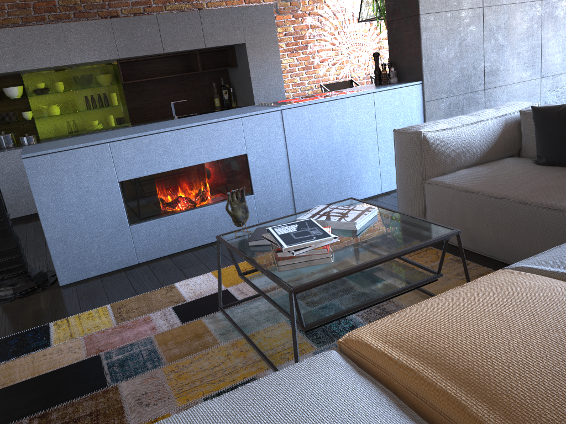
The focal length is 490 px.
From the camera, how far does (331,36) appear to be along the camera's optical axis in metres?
6.84

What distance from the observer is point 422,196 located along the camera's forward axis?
2.95 m

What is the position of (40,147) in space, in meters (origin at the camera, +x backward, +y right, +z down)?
(-3.11, -1.54, -0.43)

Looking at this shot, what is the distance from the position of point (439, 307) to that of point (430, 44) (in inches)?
119

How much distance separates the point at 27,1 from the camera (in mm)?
5181

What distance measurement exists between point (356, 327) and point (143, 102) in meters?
4.67

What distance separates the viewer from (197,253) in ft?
10.8

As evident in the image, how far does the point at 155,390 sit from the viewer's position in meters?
1.88

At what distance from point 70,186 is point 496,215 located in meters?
2.40

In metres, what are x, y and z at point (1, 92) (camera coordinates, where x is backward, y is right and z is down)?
(-5.24, -3.01, -1.31)

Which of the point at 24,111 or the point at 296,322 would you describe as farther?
the point at 24,111

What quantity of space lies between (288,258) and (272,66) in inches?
176

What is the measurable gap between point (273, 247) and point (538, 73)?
3794 mm

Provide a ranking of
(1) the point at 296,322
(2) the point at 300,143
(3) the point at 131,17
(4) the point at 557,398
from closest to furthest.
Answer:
(4) the point at 557,398 < (1) the point at 296,322 < (2) the point at 300,143 < (3) the point at 131,17

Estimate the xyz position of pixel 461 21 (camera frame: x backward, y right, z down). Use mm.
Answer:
(-3984, 1449, -1578)

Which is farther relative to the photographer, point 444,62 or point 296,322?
point 444,62

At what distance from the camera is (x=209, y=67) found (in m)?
6.15

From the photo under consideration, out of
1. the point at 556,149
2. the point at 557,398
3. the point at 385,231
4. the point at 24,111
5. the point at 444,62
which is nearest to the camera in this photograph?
the point at 557,398

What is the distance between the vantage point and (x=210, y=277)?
2.84 metres

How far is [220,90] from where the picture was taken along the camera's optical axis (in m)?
6.18

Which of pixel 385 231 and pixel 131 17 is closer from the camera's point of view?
pixel 385 231

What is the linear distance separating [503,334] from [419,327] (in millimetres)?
212

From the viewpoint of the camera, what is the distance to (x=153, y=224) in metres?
3.21
